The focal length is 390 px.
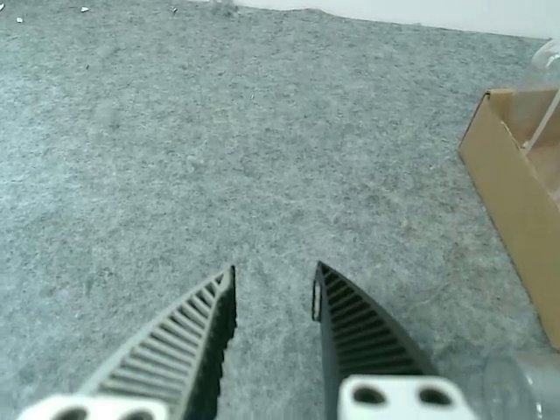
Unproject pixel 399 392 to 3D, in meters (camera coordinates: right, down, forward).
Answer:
(0.020, 0.030, 0.067)

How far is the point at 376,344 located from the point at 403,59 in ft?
0.995

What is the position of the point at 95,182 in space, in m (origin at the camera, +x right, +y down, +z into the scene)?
(-0.118, -0.020, 0.255)

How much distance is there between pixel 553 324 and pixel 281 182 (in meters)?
0.164

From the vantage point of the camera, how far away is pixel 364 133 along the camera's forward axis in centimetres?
27.7

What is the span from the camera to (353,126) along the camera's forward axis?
281mm

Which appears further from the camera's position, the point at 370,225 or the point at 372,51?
the point at 372,51

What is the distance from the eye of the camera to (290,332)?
196mm

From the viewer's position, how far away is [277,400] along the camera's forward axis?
0.587 ft

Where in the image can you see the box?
[512,184]

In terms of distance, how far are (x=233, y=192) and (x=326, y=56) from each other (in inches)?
6.23

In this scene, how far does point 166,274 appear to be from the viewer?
0.716ft

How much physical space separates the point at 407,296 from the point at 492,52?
253 mm

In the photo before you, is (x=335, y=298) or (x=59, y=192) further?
(x=59, y=192)

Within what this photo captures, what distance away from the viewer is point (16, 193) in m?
0.250

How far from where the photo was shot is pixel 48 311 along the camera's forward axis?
209 millimetres

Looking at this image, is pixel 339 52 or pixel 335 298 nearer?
pixel 335 298

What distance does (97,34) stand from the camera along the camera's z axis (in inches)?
14.23
